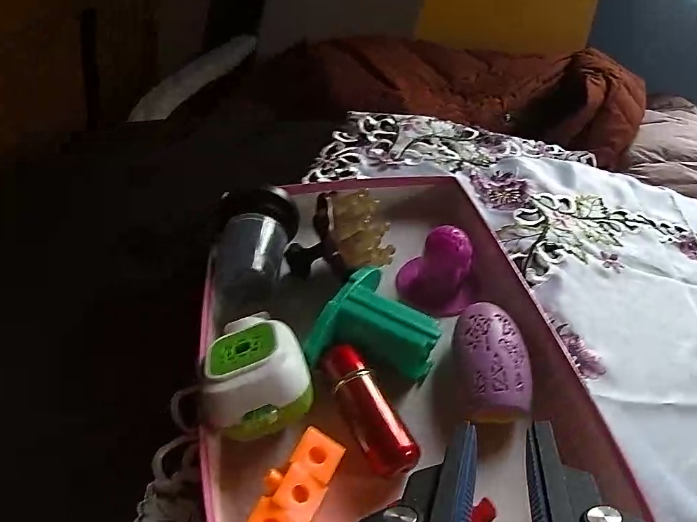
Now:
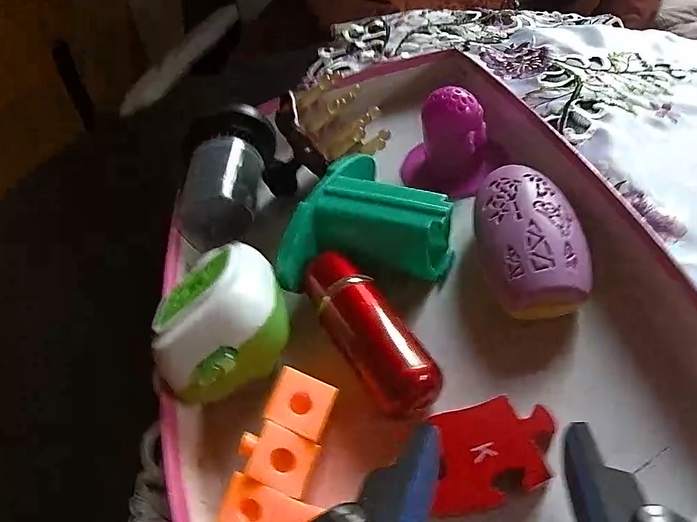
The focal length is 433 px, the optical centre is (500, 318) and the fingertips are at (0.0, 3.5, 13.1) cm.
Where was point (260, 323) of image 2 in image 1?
[300, 394]
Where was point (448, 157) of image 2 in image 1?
[439, 283]
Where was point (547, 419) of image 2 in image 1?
[489, 507]
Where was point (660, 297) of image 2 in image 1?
[576, 420]
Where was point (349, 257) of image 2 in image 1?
[358, 352]
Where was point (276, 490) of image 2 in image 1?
[294, 515]
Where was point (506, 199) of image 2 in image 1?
[480, 333]
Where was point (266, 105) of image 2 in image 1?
[292, 187]
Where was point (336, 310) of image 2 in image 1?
[348, 392]
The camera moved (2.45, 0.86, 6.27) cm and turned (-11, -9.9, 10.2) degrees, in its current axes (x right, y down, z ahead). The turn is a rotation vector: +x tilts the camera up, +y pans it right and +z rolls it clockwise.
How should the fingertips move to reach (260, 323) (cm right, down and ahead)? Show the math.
Match in image 1: (300, 394)
Lens distortion: significant, but it mostly cancels in the depth
Without the rotation = (300, 394) rotated by (11, 9.9, -10.2) degrees = (396, 333)
Disparity in x = 396 - 260 = 136 px
Pixels from centre = 396 - 500 = -104 px
Depth = (focal length * move right - pixels from centre * move ahead) / disparity = (433 * 2.45 - (-104) * 6.27) / 136 = (1060.85 - (-652.08)) / 136 = 1712.93 / 136 = 12.6 cm
Right of the camera ≈ -7.8 cm
Down from the camera ≈ 0.2 cm
Offset = (right, down, depth) - fingertips = (-7.8, 0.2, 12.6) - (0.0, 3.5, 13.1) = (-7.8, -3.3, -0.5) cm
Would closing now pinch that exact spot? no
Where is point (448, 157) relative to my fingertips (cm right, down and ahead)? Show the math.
Match in image 1: (439, 283)
Lens distortion: small
Without the rotation = (439, 283) rotated by (11, 9.9, -10.2) degrees = (500, 203)
Disparity in x = 500 - 448 = 52 px
Pixels from centre = 500 - 500 = 0 px
Depth = (focal length * move right - pixels from centre * move ahead) / disparity = (433 * 2.45 - 0 * 6.27) / 52 = (1060.85 - 0) / 52 = 1060.85 / 52 = 20.4 cm
Right of the camera ≈ -2.6 cm
Down from the camera ≈ -8.0 cm
Offset = (right, down, depth) - fingertips = (-2.6, -8.0, 20.4) - (0.0, 3.5, 13.1) = (-2.6, -11.5, 7.3) cm
Would closing now pinch that exact spot? no
